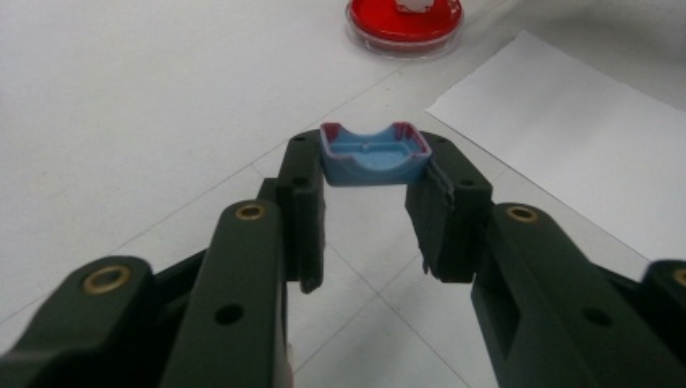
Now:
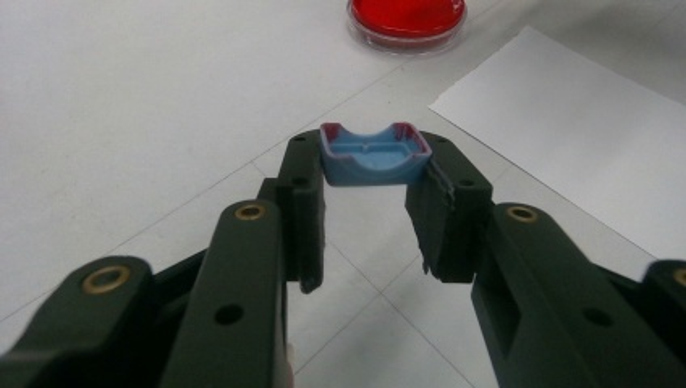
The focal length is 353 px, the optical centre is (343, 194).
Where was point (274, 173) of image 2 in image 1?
[274, 174]
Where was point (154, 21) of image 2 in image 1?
[154, 25]
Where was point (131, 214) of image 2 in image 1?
[132, 216]
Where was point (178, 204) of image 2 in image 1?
[178, 206]
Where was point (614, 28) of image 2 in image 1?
[608, 33]
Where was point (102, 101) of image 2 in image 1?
[103, 103]
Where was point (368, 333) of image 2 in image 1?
[366, 334]
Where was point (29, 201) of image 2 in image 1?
[30, 203]
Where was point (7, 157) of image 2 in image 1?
[7, 159]
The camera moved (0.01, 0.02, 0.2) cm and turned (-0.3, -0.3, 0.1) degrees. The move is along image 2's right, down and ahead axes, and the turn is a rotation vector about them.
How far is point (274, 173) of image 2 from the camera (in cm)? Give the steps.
Same point in image 1: (274, 174)
Lens distortion: small
With the camera's turn undone = (274, 174) rotated by (0.3, 0.3, -0.1) degrees = (276, 172)
Parallax in x = 276 − 274 = 2 px, too small to triangulate
Estimated depth ≈ 17.5 cm
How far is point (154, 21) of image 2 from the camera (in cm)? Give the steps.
Same point in image 1: (154, 25)
Lens distortion: small
With the camera's turn undone = (154, 25) rotated by (0.3, 0.3, -0.1) degrees = (156, 24)
Parallax in y = 24 − 21 = 3 px, too small to triangulate
Estimated depth ≈ 25.3 cm
